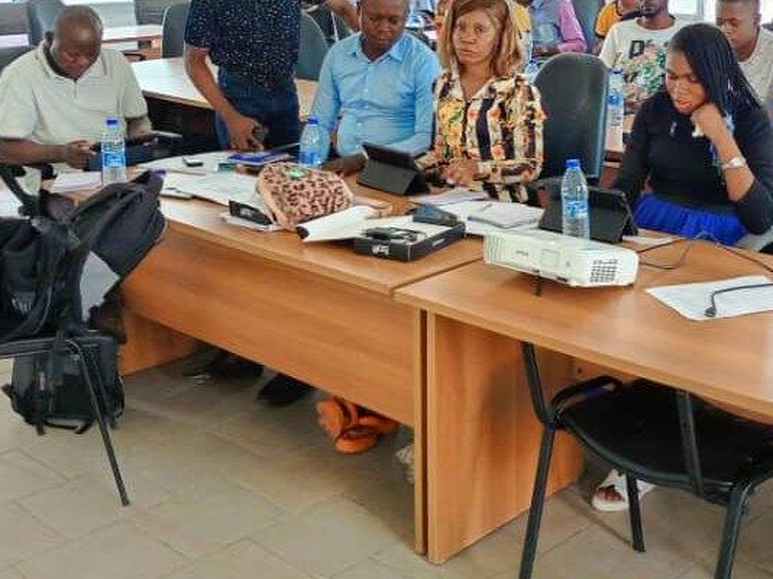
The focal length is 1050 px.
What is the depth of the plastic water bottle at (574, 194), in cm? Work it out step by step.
Endpoints: (573, 159), (575, 237)
True size ≈ 19.8 cm
Size in the image = √((575 − 573)² + (237 − 159)²) = 78 px
Depth = focal length × true size / size in the image = 1050 × 19.8 / 78 = 266.5 cm
